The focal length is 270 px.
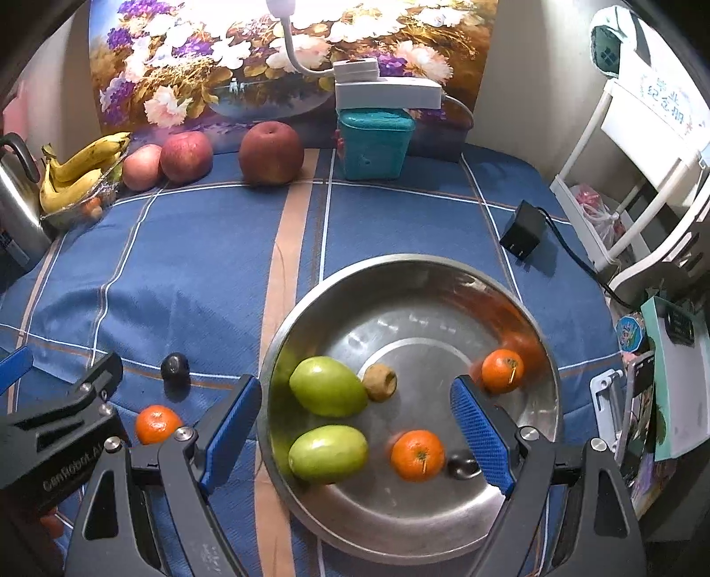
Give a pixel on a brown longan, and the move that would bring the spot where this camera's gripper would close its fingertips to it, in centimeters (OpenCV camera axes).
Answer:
(380,382), offset (1.7, 1.6, 5.0)

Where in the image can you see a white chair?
(644, 147)

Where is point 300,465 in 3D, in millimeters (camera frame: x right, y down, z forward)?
(-32, 94, 138)

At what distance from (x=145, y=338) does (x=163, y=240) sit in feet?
0.376

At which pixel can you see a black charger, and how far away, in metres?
[522,235], 0.250 metres

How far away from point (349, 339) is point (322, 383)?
5.6 centimetres

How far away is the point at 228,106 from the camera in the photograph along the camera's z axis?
26.8cm

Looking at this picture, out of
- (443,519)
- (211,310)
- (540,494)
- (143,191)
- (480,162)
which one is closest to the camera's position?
(540,494)

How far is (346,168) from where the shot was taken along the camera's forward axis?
0.292m

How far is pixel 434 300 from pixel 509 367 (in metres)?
0.087

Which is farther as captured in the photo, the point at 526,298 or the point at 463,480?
the point at 526,298

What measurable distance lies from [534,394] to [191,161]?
448 mm

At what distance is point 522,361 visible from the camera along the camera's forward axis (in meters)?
0.203

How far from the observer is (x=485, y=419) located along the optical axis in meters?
0.081

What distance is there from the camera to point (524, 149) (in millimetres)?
385

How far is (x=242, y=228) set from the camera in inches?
9.93

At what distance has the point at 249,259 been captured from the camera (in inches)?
9.24

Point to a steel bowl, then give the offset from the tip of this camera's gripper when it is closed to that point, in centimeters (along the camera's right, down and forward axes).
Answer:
(429, 318), offset (6.4, -2.5, 9.9)

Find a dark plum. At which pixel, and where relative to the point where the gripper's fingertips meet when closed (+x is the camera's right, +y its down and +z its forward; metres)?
(462,464), offset (0.075, 0.076, 0.028)

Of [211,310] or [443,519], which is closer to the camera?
[443,519]

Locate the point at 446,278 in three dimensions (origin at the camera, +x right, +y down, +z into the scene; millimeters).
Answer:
(79, -23, 221)

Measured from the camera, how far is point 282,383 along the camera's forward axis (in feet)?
0.563
